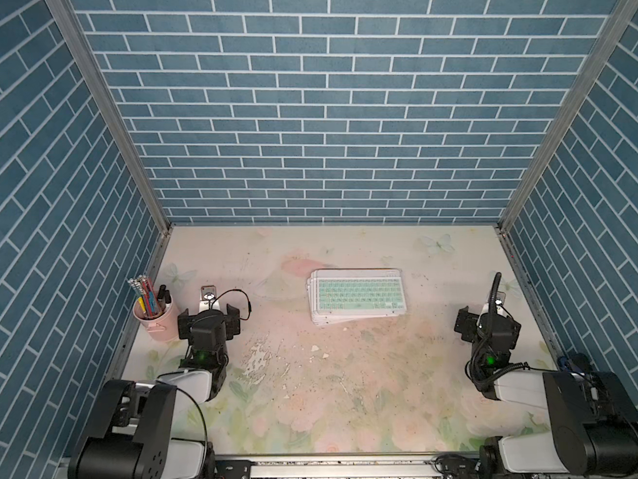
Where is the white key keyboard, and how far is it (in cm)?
(318, 320), 98.6 cm
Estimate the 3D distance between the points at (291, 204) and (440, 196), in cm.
50.1
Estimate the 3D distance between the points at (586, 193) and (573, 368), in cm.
44.4
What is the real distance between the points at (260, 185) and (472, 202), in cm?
71.2
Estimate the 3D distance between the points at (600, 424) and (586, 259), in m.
0.571
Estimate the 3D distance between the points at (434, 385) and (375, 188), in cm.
61.1
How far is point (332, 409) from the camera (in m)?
0.851
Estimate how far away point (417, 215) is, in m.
1.258
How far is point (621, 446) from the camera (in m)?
0.436
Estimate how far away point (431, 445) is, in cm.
80.0
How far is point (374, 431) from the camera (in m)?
0.824
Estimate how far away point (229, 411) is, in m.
0.847
